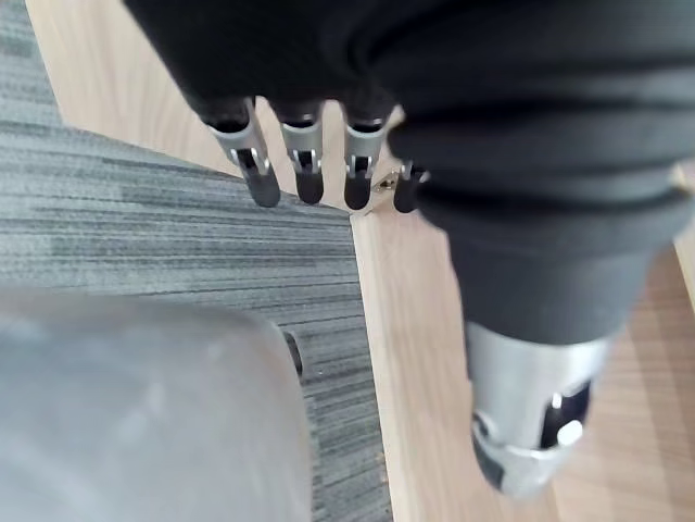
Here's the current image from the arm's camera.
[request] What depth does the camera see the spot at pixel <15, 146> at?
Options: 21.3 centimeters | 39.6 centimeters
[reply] 39.6 centimeters
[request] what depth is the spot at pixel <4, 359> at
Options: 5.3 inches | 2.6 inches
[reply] 2.6 inches
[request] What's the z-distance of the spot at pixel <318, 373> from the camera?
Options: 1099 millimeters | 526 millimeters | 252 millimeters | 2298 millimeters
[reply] 526 millimeters
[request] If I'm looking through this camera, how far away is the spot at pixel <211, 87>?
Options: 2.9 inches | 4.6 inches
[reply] 2.9 inches
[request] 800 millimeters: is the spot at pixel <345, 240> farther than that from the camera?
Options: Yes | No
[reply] No
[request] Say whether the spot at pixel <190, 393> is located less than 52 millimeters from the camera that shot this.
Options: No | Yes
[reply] No
